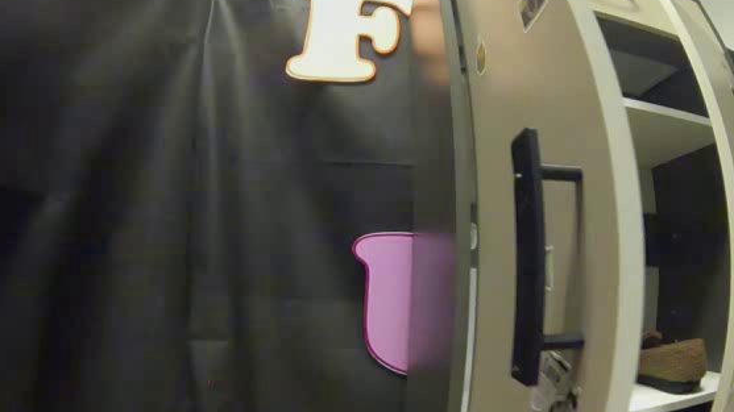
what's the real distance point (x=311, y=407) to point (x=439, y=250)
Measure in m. 0.475m
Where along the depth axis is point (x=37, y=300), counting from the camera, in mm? 335mm
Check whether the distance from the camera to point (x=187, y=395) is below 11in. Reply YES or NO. NO
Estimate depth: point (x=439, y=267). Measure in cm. 47.4cm
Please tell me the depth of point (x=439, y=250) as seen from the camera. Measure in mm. 480mm
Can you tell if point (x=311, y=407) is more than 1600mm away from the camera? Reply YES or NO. NO
